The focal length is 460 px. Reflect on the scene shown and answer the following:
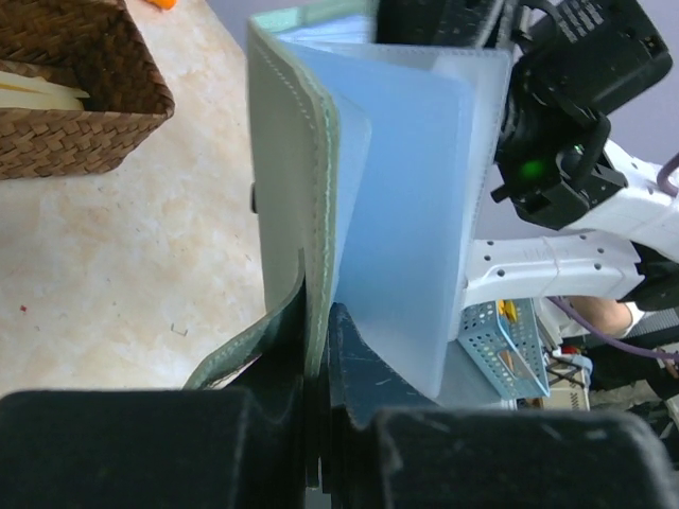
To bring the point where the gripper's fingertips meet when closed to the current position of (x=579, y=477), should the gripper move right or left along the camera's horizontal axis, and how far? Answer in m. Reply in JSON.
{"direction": "right", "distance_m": 0.023}

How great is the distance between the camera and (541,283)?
0.463 m

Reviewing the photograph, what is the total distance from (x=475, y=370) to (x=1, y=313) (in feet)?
2.469

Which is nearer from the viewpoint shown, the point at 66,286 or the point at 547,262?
the point at 66,286

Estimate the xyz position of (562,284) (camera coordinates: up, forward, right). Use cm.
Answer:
(-3.0, 46.9, 22.4)

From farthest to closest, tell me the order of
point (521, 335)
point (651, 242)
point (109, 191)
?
point (521, 335)
point (651, 242)
point (109, 191)

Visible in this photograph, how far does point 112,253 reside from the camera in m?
0.333

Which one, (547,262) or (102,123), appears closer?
(102,123)

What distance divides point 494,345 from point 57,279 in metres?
0.695

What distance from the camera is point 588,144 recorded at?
29.2cm

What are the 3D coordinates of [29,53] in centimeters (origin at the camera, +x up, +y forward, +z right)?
(14.8, 32.5, -22.8)

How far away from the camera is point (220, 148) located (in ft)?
1.612

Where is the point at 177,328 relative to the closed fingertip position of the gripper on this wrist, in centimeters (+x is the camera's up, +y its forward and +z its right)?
(-3.9, 20.5, -12.1)

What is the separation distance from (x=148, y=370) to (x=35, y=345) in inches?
3.01

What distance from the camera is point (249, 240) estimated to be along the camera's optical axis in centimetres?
47.0

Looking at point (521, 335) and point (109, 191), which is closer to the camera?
point (109, 191)

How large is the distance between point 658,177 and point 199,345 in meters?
0.391

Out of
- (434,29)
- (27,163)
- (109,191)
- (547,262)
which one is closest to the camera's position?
(434,29)

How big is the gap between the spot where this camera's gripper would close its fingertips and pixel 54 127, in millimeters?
214

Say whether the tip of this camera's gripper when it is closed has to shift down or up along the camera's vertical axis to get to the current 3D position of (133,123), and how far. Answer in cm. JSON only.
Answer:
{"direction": "up", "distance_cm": 10.8}

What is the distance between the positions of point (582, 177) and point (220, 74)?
0.426m

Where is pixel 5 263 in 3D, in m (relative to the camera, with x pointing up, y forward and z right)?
(-0.005, 0.268, -0.203)

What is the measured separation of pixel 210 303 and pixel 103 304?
3.83 inches

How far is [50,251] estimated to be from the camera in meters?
0.294

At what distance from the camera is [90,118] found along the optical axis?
268 mm

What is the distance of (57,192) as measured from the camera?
31.4 cm

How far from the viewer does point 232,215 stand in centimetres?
46.4
